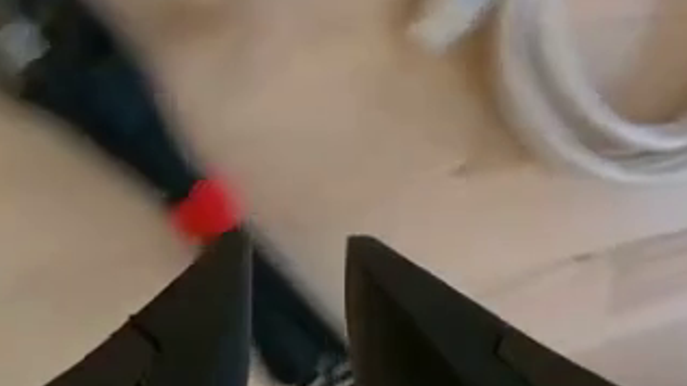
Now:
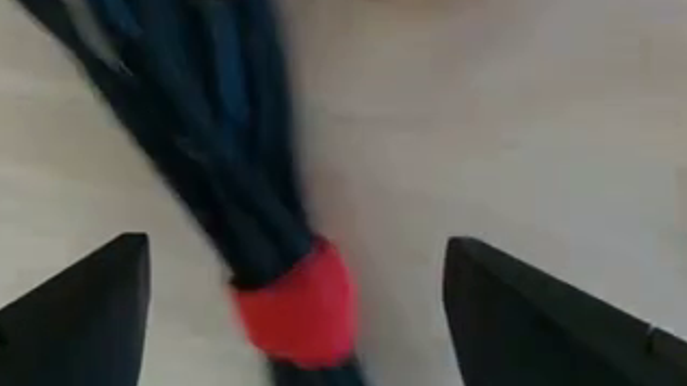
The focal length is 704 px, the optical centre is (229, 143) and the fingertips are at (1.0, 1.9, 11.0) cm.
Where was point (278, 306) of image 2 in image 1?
[194, 216]
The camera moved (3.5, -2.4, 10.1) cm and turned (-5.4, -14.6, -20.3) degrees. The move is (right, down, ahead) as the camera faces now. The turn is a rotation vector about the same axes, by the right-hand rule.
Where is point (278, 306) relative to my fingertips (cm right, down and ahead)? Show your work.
In image 1: (194, 216)
Lens distortion: small
Without the rotation = (194, 216) rotated by (5.4, 14.6, 20.3) degrees = (360, 166)
Disparity in y = 166 − 306 = -140 px
Pixels from centre = 166 − 143 = 23 px
Depth = (focal length × move down − pixels from centre × move ahead) ÷ disparity = (704 × (-2.4) − 23 × 10.1) ÷ (-140) = (-1689.6 − 232.3) ÷ (-140) = -1921.9 ÷ (-140) = 13.7 cm
Right of the camera = (x − centre x) × depth ÷ focal length = (278 − 229) × 13.7 ÷ 704 = 1.0 cm
Down from the camera = (y − centre y) × depth ÷ focal length = (306 − 143) × 13.7 ÷ 704 = 3.2 cm
Offset = (right, down, depth) − fingertips = (1.0, 3.2, 13.7) − (1.0, 1.9, 11.0) = (0.0, 1.3, 2.7) cm
Between the fingers? no
